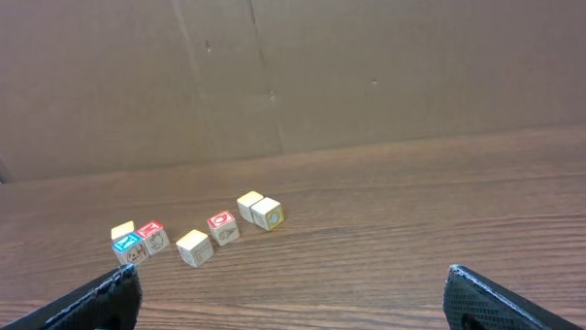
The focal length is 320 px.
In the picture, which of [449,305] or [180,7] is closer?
[449,305]

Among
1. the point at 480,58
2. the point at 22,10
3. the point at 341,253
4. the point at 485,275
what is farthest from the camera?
the point at 22,10

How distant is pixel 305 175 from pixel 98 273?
13.52 inches

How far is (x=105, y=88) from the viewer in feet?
2.216

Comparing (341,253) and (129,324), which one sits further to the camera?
(341,253)

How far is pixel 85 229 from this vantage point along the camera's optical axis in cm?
53.2

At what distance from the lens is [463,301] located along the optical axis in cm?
8.5

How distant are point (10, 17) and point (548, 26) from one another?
100.0cm

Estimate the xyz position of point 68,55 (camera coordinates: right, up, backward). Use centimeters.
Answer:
(-47.5, 23.1, -65.7)

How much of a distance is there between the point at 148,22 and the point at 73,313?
2.116 ft

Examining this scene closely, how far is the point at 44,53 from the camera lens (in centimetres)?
66.6

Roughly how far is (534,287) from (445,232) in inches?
3.89

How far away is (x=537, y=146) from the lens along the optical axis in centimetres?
50.3

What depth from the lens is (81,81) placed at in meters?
0.679

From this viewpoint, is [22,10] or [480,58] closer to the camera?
[480,58]

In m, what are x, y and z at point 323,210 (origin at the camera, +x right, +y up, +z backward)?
(0.044, -0.065, -0.455)

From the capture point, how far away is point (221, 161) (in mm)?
695

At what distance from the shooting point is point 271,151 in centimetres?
67.0

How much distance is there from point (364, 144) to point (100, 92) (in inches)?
22.77

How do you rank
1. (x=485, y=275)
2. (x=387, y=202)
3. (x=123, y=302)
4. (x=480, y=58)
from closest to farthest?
(x=123, y=302) < (x=485, y=275) < (x=387, y=202) < (x=480, y=58)

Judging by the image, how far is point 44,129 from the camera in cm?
76.6

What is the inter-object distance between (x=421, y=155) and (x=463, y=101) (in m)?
0.129

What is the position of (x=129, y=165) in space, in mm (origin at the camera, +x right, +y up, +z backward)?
(-398, -1, -761)
